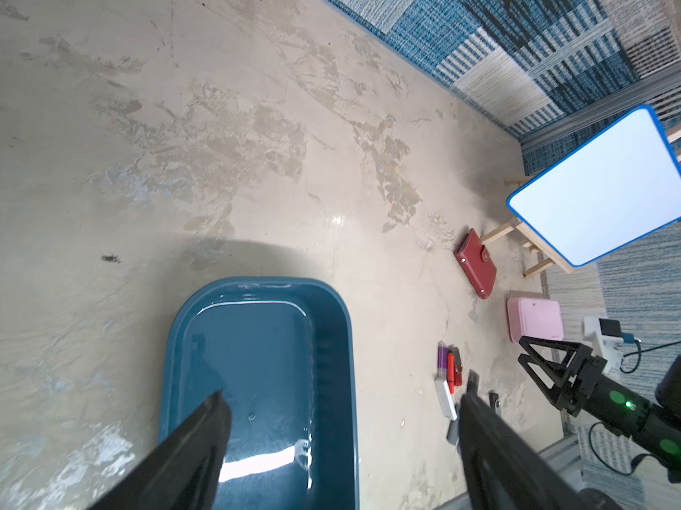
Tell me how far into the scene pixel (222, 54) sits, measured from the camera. 337 mm
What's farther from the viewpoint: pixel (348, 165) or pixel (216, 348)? pixel (348, 165)
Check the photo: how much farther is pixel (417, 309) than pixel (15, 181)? 218 mm
